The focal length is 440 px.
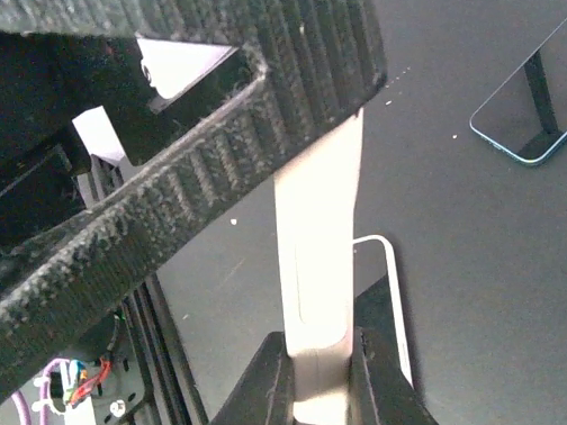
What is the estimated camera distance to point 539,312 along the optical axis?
11.20 inches

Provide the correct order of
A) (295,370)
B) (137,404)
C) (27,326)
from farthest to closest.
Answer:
(137,404), (295,370), (27,326)

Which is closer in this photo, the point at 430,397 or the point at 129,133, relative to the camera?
the point at 129,133

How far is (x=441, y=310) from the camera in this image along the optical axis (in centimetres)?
32.0

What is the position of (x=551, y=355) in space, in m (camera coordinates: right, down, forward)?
(0.171, 0.092, 0.272)

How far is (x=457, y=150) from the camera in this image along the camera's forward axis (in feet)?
1.19

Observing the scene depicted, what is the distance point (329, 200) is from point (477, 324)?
28.1 centimetres

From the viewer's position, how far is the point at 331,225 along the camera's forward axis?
68 mm

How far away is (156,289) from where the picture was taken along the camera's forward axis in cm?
50.0

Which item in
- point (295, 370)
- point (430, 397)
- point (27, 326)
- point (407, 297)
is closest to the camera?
point (27, 326)

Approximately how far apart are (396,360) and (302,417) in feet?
0.82

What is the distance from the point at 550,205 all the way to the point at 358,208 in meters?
0.15

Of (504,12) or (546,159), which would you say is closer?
(546,159)

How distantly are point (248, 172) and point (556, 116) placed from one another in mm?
347

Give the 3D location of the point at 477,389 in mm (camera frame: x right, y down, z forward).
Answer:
(130, 118, 288)

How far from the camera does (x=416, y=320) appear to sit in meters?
0.33

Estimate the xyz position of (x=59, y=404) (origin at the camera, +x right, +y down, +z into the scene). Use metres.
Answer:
(-0.249, 0.213, 0.505)

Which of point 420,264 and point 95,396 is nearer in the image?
point 420,264

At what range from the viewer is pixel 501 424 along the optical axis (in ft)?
0.90

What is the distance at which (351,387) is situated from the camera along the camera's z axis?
83mm

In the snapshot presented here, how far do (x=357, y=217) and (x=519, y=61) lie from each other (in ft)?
0.64

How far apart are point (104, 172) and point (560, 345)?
2.006 ft

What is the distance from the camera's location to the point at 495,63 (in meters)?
0.37
